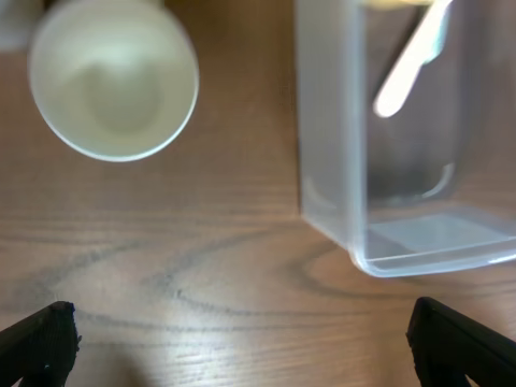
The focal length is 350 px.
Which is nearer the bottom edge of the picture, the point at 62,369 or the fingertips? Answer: The point at 62,369 is closer to the bottom edge than the fingertips.
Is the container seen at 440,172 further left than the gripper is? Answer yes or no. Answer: no
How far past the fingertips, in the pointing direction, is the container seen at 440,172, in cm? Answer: I'd say 22.9 cm.
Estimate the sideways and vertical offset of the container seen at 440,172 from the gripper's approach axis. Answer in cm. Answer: The gripper should go 19.1 cm right and 5.2 cm down.
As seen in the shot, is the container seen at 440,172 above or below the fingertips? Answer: The container seen at 440,172 appears above the fingertips in the shot.
